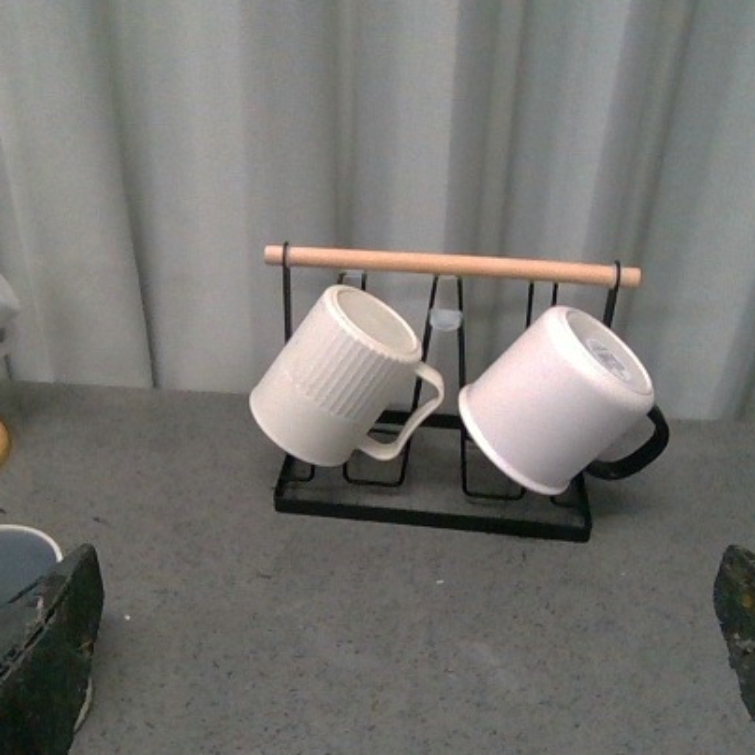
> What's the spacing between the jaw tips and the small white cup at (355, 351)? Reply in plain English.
The gap between the jaw tips and the small white cup at (355, 351) is about 357 millimeters.
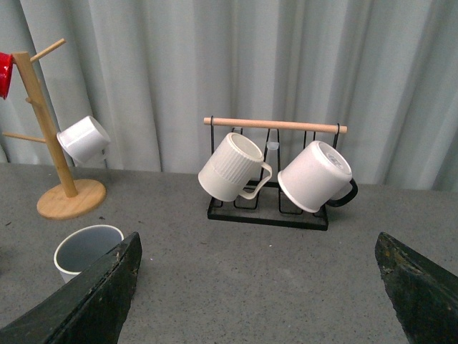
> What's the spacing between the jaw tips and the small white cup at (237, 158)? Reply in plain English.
The gap between the jaw tips and the small white cup at (237, 158) is about 358 millimeters.
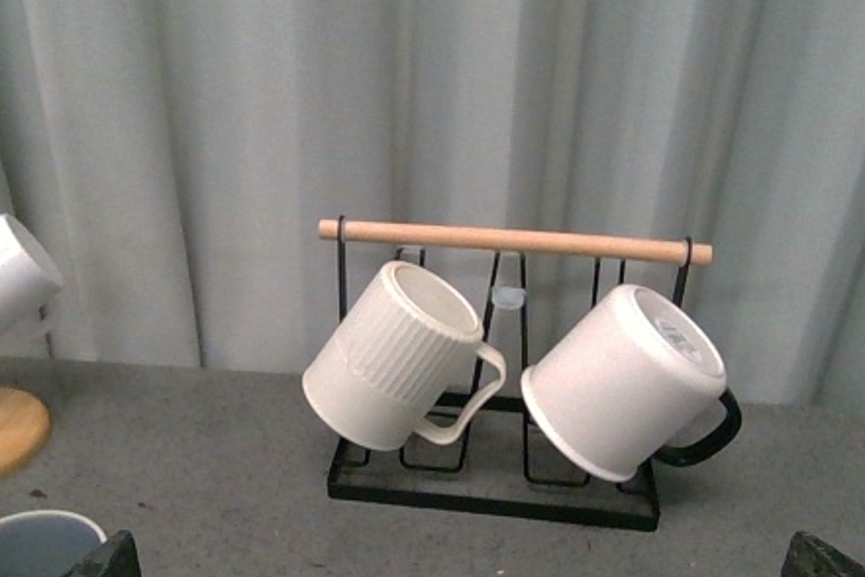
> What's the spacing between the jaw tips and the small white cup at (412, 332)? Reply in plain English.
The gap between the jaw tips and the small white cup at (412, 332) is about 357 millimeters.
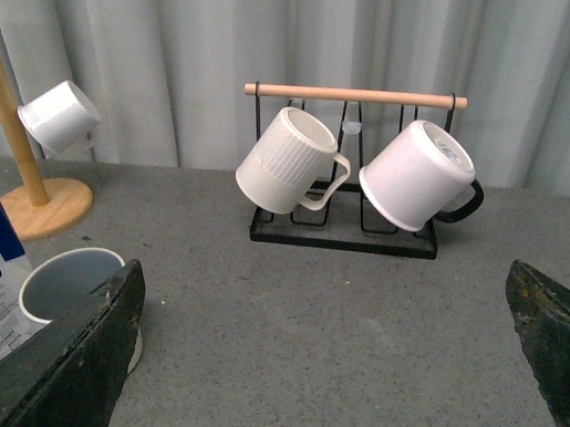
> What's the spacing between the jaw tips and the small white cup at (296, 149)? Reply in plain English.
The gap between the jaw tips and the small white cup at (296, 149) is about 359 millimeters.
